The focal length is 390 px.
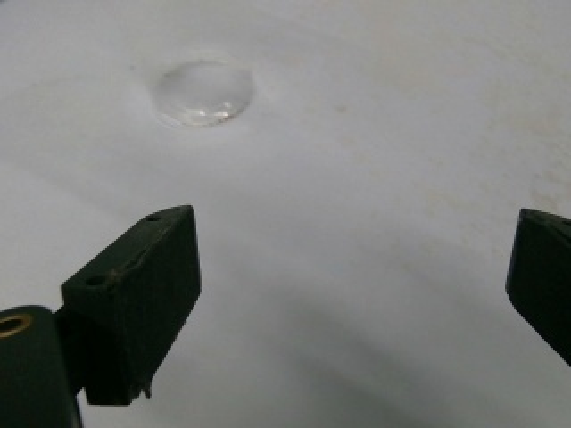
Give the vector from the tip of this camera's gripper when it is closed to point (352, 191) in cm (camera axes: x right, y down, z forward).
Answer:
(1.0, -1.6, 5.4)

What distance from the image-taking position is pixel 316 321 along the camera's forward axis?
138 mm

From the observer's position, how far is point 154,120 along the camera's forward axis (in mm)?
188

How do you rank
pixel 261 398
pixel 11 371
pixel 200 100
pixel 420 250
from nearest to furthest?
pixel 11 371 < pixel 261 398 < pixel 420 250 < pixel 200 100

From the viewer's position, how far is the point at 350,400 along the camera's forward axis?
0.409 feet

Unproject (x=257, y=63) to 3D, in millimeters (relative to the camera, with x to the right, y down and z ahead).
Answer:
(-14, -80, 208)

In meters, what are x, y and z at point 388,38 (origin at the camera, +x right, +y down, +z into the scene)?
(0.059, -0.101, 0.217)

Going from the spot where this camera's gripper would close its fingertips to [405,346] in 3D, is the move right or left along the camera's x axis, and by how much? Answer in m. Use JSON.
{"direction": "right", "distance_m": 0.023}

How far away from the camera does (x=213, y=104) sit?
190 millimetres

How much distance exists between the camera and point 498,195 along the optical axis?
0.162 metres

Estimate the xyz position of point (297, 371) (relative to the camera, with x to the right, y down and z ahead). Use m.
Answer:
(0.004, 0.053, 0.130)

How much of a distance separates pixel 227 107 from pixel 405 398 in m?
0.146

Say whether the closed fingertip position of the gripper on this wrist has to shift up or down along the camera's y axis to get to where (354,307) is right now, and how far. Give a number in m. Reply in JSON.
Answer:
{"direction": "down", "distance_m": 0.028}

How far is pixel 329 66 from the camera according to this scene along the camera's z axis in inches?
8.10

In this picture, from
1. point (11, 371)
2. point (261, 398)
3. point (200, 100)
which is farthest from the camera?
point (200, 100)

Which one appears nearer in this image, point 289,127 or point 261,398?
point 261,398

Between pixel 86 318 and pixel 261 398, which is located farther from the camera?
pixel 261 398

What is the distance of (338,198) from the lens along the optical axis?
0.537 ft

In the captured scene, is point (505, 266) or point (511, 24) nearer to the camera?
point (505, 266)

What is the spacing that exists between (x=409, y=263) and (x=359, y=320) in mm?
31

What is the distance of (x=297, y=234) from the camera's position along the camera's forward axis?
0.156m

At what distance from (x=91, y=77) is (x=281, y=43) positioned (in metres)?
0.099

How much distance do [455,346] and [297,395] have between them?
58 mm

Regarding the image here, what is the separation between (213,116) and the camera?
187mm

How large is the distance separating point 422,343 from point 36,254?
147mm

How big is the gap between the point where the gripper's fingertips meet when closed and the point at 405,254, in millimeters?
49

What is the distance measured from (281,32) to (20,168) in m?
0.145
